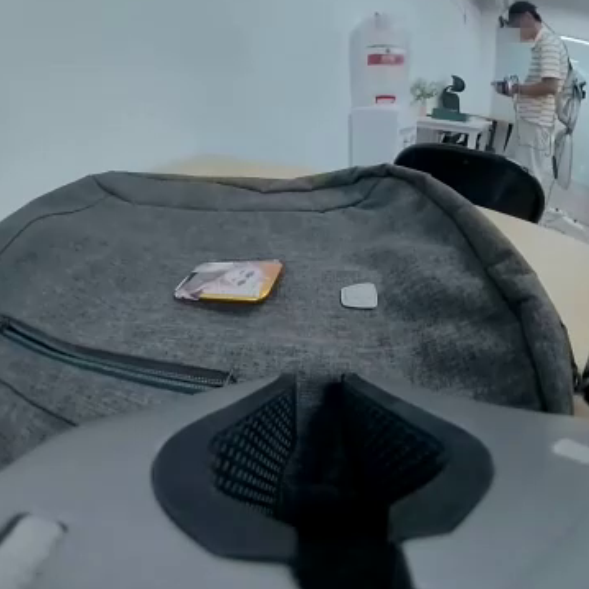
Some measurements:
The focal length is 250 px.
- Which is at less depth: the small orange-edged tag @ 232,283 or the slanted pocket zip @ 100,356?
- the slanted pocket zip
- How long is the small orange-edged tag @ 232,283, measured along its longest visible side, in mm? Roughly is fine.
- 56 millimeters
